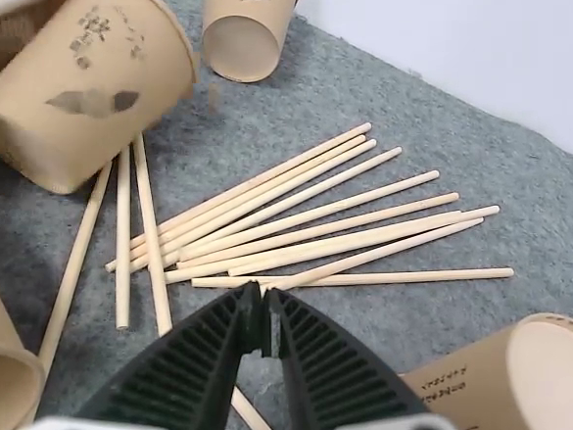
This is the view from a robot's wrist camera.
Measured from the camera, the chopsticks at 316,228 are 9.0 inches away.
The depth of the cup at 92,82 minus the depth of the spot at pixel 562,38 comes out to -6.3 inches.
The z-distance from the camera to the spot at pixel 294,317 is 4.5 inches.
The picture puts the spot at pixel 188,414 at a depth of 3.2 inches.
